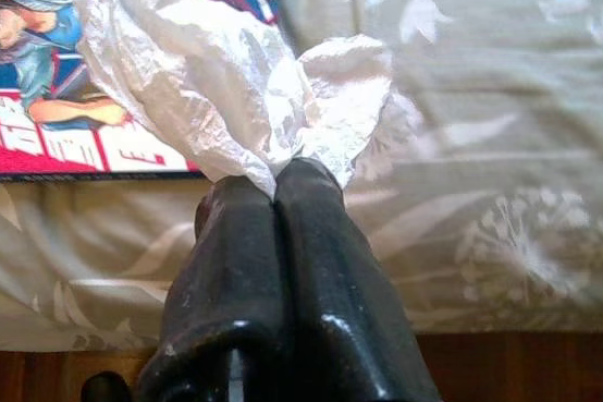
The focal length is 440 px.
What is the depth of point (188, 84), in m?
0.09
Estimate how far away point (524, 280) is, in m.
0.26
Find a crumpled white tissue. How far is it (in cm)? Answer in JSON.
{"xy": [229, 83], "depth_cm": 9.0}
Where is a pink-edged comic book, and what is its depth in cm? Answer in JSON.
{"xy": [10, 125], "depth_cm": 23.4}
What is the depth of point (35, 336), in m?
0.30
